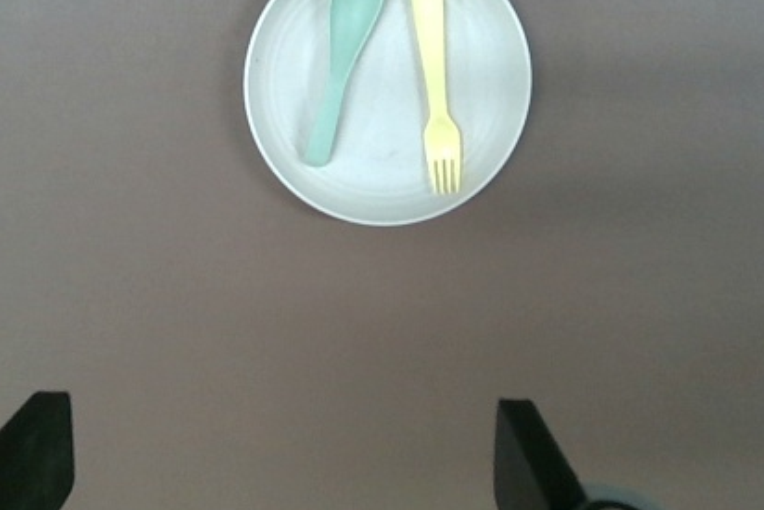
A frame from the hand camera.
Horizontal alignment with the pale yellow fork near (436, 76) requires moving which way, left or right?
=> Right
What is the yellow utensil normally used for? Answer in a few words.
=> Picking up food to eat
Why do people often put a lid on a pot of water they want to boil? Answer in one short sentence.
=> A lid traps heat, so the water boils sooner.
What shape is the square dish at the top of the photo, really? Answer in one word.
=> Round
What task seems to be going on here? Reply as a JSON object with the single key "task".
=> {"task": "handling tableware, perhaps setting or clearing a table"}
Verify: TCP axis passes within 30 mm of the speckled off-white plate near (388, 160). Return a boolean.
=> False
